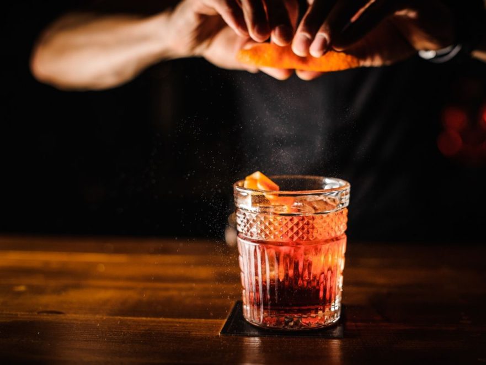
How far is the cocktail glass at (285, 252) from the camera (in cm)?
56.3
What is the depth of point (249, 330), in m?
0.563
